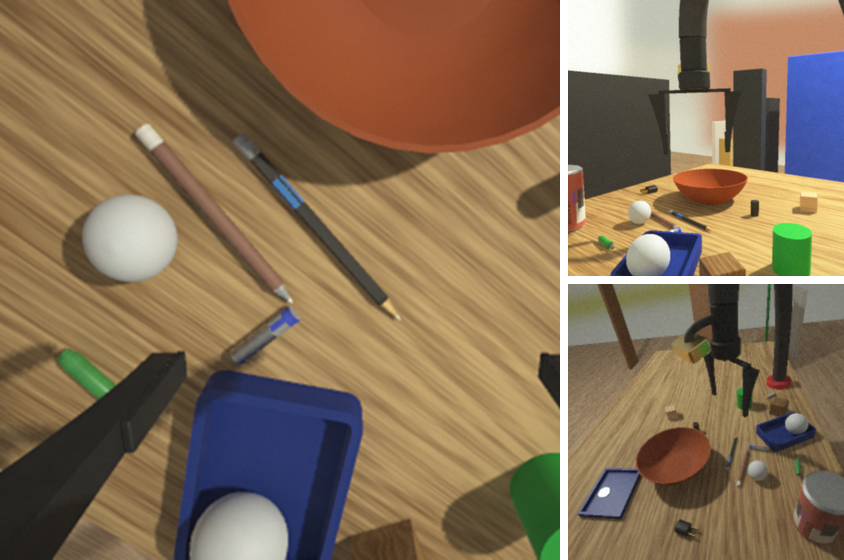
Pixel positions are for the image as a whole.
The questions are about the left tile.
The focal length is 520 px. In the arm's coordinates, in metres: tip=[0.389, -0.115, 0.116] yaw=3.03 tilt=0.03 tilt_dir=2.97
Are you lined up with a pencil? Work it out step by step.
Pencil: at (313, 221)
Where the gripper would land: (355, 251)
Error right in the picture ~ -0.022 m
Error up in the picture ~ 0.019 m
Picture right, in the arm's axes = (cos(yaw), sin(yaw)) = (cos(3.03), sin(3.03)) = (-0.994, 0.111)
Picture up, in the arm's axes = (-sin(yaw), cos(yaw)) = (-0.111, -0.994)
Move = error right * picture right + error up * picture up = -0.022 * (-0.994, 0.111) + 0.019 * (-0.111, -0.994) = (0.020, -0.021) m
Target = tip + move = (0.389, -0.115) + (0.020, -0.021) = (0.409, -0.136) m
Distance to move = sqrt(0.020**2 + (-0.021)**2) = 0.029 m
Lined up (within 0.02 m)? 0.029 >= 0.02, so no
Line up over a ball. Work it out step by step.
Ball: at (129, 238)
Where the gripper would land: (355, 251)
Error right in the picture ~ -0.103 m
Error up in the picture ~ 0.018 m
Picture right, in the arm's axes = (cos(yaw), sin(yaw)) = (cos(3.03), sin(3.03)) = (-0.994, 0.111)
Picture up, in the arm's axes = (-sin(yaw), cos(yaw)) = (-0.111, -0.994)
Move = error right * picture right + error up * picture up = -0.103 * (-0.994, 0.111) + 0.018 * (-0.111, -0.994) = (0.100, -0.029) m
Target = tip + move = (0.389, -0.115) + (0.100, -0.029) = (0.489, -0.144) m
Distance to move = sqrt(0.100**2 + (-0.029)**2) = 0.104 m
Lined up before the move (within 0.02 m)? 0.104 >= 0.02, so no
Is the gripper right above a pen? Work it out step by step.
Pen: at (212, 208)
Where the gripper would land: (355, 251)
Error right in the picture ~ -0.073 m
Error up in the picture ~ 0.025 m
Picture right, in the arm's axes = (cos(yaw), sin(yaw)) = (cos(3.03), sin(3.03)) = (-0.994, 0.111)
Picture up, in the arm's axes = (-sin(yaw), cos(yaw)) = (-0.111, -0.994)
Move = error right * picture right + error up * picture up = -0.073 * (-0.994, 0.111) + 0.025 * (-0.111, -0.994) = (0.070, -0.033) m
Target = tip + move = (0.389, -0.115) + (0.070, -0.033) = (0.459, -0.148) m
Distance to move = sqrt(0.070**2 + (-0.033)**2) = 0.077 m
Lined up (within 0.02 m)? 0.077 >= 0.02, so no
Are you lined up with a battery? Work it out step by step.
Battery: at (265, 335)
Where the gripper would land: (355, 251)
Error right in the picture ~ -0.049 m
Error up in the picture ~ -0.044 m
Picture right, in the arm's axes = (cos(yaw), sin(yaw)) = (cos(3.03), sin(3.03)) = (-0.994, 0.111)
Picture up, in the arm's axes = (-sin(yaw), cos(yaw)) = (-0.111, -0.994)
Move = error right * picture right + error up * picture up = -0.049 * (-0.994, 0.111) + (-0.044) * (-0.111, -0.994) = (0.054, 0.038) m
Target = tip + move = (0.389, -0.115) + (0.054, 0.038) = (0.443, -0.077) m
Distance to move = sqrt(0.054**2 + 0.038**2) = 0.066 m
Lined up (within 0.02 m)? 0.066 >= 0.02, so no
